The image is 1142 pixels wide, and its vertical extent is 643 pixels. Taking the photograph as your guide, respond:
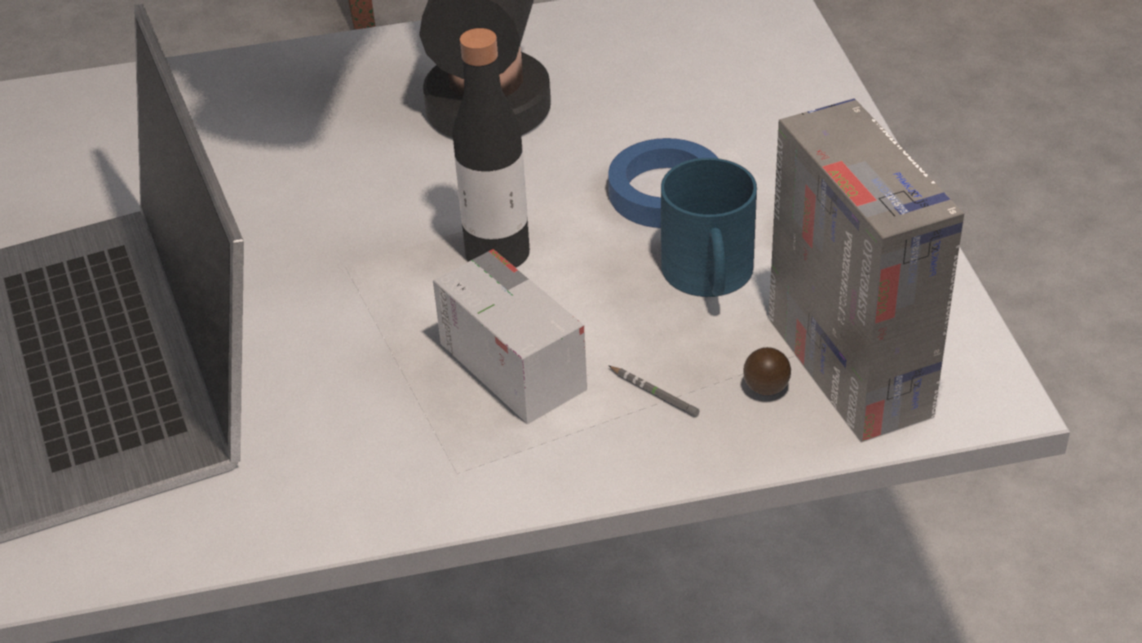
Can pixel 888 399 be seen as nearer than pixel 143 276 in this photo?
Yes

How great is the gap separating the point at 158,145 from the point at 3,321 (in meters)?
0.214

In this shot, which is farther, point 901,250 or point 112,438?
point 112,438

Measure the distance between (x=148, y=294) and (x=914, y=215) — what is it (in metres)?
0.691

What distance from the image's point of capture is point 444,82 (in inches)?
67.34

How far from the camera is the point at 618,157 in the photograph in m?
1.623

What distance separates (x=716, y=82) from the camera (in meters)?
1.752

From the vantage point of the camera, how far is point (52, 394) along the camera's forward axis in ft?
4.686

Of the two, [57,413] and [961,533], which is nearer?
[57,413]

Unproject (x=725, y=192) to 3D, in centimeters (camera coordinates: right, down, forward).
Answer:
(13.9, -11.5, 152.2)

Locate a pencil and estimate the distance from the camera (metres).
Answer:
[657,391], 1.410 metres

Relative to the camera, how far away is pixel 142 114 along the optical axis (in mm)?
1519

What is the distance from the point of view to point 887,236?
1.225 meters

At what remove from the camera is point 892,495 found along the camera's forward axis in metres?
2.168

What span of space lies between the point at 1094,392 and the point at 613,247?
1002mm

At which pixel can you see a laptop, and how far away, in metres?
(125, 334), 1.481 metres

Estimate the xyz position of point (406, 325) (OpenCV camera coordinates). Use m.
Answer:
(-0.145, 0.004, 1.493)

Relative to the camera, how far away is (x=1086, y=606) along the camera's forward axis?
202.6 centimetres

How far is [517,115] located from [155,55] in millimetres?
390
